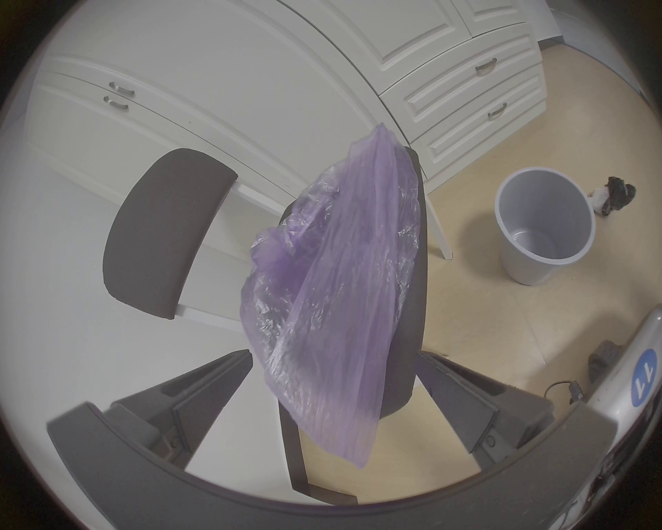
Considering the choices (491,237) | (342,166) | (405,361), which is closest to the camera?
(405,361)

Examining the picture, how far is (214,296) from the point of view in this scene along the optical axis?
2.531ft

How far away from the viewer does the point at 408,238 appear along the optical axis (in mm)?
169

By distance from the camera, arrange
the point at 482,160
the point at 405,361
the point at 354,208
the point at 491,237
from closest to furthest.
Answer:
1. the point at 405,361
2. the point at 354,208
3. the point at 491,237
4. the point at 482,160

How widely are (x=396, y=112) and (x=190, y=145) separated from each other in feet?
1.93

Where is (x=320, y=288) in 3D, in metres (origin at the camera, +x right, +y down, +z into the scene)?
(-0.010, 0.021, 0.161)

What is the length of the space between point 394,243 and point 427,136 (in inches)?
22.08

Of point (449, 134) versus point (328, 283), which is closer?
point (328, 283)

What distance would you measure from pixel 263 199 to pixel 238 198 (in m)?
0.14

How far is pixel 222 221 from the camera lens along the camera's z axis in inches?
22.90

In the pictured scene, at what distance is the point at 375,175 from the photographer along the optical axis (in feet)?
0.63

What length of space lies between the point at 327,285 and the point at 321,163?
474 mm

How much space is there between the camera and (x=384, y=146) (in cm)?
22.2

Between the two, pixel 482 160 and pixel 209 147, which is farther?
pixel 482 160

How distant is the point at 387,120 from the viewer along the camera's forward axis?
1.361ft

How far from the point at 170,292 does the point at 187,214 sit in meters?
0.17

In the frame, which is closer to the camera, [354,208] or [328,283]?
[328,283]

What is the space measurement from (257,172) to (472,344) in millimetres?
808

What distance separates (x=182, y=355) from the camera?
0.53 metres

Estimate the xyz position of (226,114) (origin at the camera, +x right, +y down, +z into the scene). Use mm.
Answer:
(-269, -386, 328)

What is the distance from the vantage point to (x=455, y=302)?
0.47 metres

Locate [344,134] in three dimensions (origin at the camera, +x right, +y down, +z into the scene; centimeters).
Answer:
(3.9, -37.5, 43.9)

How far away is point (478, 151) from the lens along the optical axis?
0.51 m
